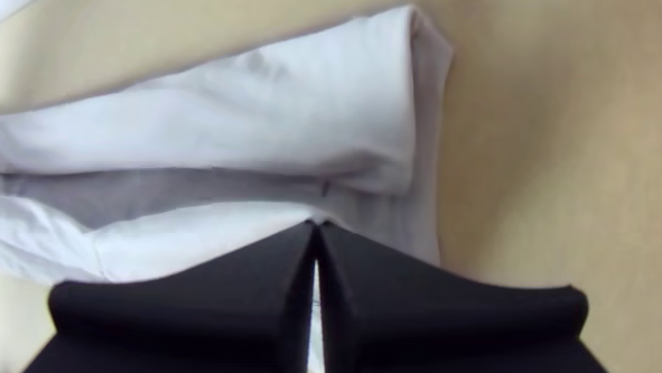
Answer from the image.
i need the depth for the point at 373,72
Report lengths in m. 0.198
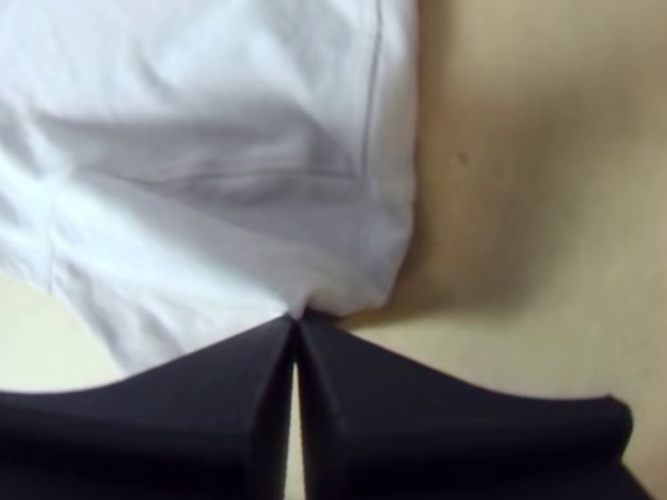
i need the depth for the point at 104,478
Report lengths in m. 0.038
